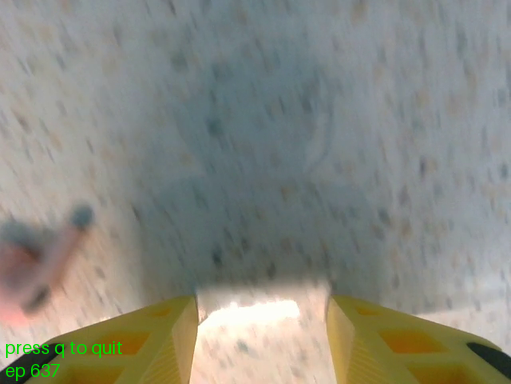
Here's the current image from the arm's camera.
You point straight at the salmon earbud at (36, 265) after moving 66 millimetres left and 14 millimetres up.
